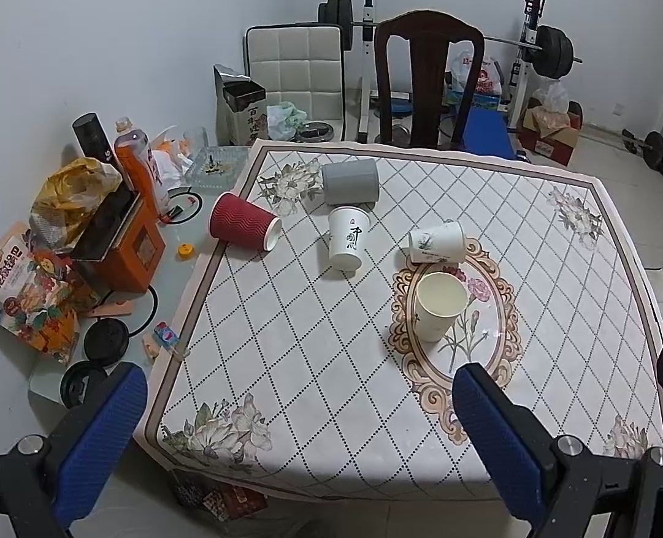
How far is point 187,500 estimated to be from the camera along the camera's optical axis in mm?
619

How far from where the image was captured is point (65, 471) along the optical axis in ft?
0.188

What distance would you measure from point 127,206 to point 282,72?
110.1cm

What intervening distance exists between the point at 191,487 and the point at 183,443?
29.2 cm

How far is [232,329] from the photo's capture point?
55.6 cm

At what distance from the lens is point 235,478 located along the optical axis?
1.565ft

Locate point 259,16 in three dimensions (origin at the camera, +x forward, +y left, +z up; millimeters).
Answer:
(1434, 311, 1167)

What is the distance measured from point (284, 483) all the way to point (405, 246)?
43.6 centimetres

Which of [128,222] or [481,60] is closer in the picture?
[128,222]

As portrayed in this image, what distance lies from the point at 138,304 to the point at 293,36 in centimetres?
123.5

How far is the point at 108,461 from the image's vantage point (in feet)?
0.248

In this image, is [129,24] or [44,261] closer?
[44,261]

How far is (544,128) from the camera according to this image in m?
1.918

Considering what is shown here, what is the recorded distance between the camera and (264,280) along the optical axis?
2.018 ft

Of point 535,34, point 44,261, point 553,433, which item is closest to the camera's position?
point 553,433

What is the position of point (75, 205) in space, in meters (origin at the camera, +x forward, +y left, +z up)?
(0.526, 0.432, 0.106)

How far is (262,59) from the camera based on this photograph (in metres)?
1.362

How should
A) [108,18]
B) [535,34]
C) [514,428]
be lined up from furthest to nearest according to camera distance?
1. [535,34]
2. [108,18]
3. [514,428]

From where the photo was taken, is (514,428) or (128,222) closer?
(514,428)

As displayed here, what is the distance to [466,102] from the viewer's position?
130.8 centimetres

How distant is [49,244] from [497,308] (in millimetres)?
758

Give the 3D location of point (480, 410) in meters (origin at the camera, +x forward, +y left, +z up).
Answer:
(0.095, -0.043, -0.040)

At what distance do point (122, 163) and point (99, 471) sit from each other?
66.6 centimetres
